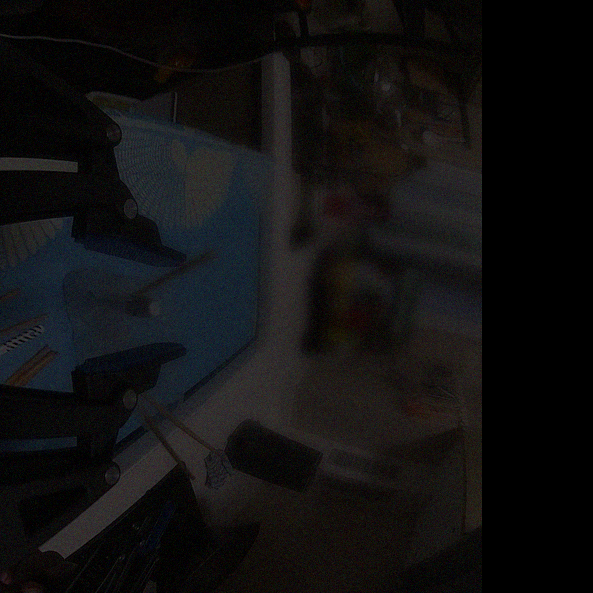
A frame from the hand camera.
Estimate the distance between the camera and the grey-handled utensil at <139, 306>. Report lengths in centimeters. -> 17.7
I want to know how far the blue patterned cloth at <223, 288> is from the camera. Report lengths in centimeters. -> 55.6
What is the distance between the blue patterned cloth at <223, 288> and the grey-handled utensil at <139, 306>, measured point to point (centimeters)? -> 38.1
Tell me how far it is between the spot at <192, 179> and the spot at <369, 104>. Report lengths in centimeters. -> 82.7
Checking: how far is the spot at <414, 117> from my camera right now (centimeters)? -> 70.1
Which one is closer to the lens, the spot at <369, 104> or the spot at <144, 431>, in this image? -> spot at <144, 431>
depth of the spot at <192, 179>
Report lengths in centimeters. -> 40.7
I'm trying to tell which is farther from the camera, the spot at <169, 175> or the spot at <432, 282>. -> spot at <432, 282>
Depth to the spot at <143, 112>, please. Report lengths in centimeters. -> 68.5
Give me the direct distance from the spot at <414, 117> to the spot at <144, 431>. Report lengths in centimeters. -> 136.8
